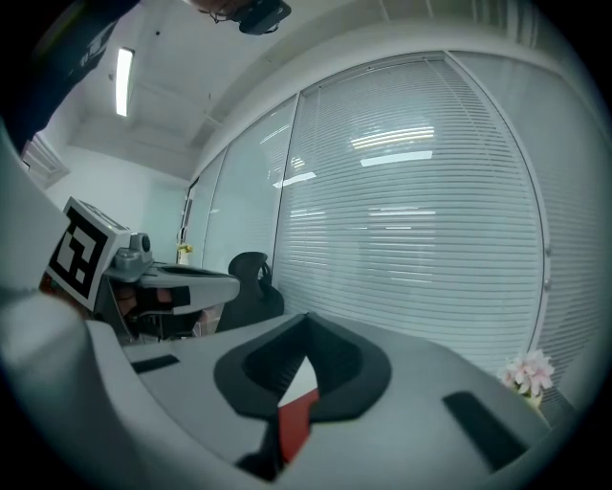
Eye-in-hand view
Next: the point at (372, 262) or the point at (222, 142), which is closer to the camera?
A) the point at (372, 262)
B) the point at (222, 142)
A) the point at (372, 262)
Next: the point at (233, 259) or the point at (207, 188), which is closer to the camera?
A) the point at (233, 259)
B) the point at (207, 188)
A) the point at (233, 259)
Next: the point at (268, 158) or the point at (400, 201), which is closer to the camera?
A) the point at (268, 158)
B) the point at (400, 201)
B) the point at (400, 201)
